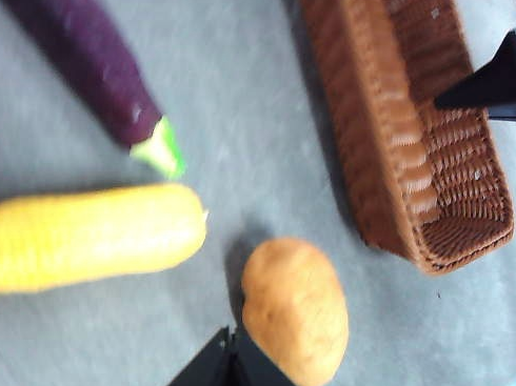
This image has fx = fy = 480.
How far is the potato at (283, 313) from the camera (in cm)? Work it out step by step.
Real span: about 6.5 cm
Edge pixels: (241, 313), (348, 313)
Apparent span = 348 - 241 = 107 px
Distance = focal length * real span / apparent span = 480 * 6.5 / 107 = 29.2 cm
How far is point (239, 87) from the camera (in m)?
0.349
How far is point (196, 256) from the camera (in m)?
0.297
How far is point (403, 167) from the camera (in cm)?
45.2
